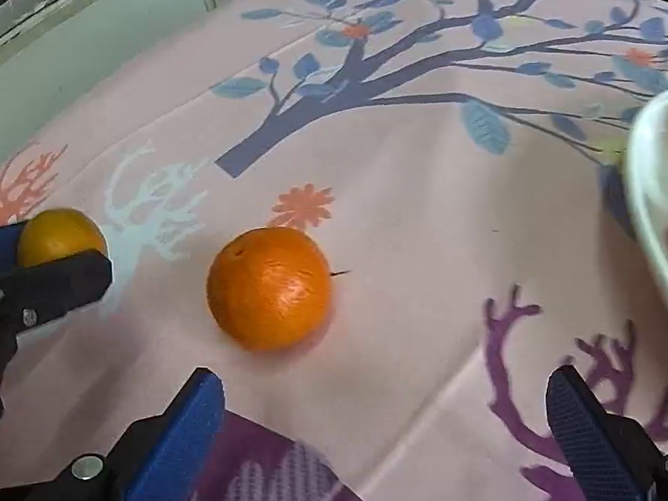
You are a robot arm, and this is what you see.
- Tell me how far it is between the plate seen at (x=654, y=158) and the orange seen at (x=270, y=287). Answer in inches.
= 7.0
- Between the plate and the orange, which is further from where the shot was taken?
= plate
- What's the actual width across the orange? Answer in inches.
= 1.8
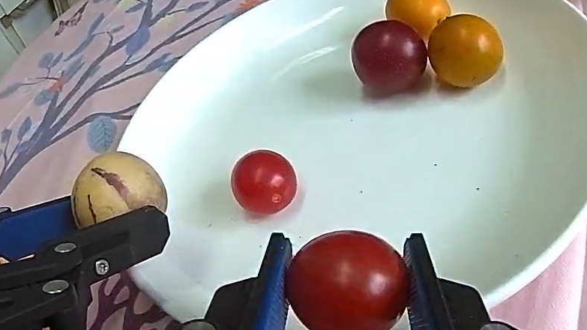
- Tell me how far it is between the melon seen at (x=118, y=188) and the dark red plum seen at (x=389, y=57). Answer in inches.
= 5.5
- Between the dark red plum and the small red tomato, which is further from where the shot was taken?
= dark red plum
- What's the actual width across the small red tomato? Answer in inches.
= 1.2
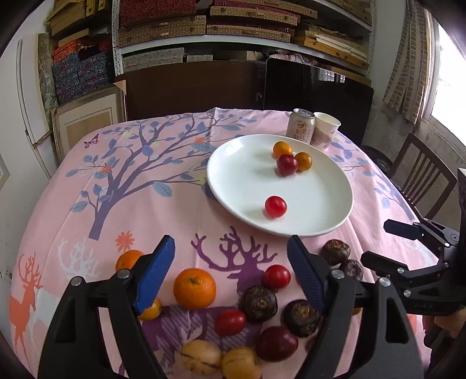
- Tell me how far it is between the white plate seen at (x=233, y=163) and the paper cup seen at (x=325, y=131). Answer in inches.
= 9.4
- Between the red cherry tomato and the paper cup, which is further from where the shot was taken?
= paper cup
- What's the actual width across the red cherry tomato? Answer in inches.
= 1.3
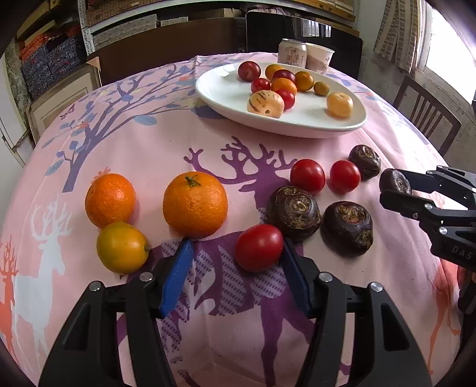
- Tell me how far it is between the red tomato seen at (x=259, y=248) and the yellow citrus seen at (x=122, y=248). Answer in inches.
= 3.3
- What's the actual width across the red tomato? Answer in inches.
= 1.1
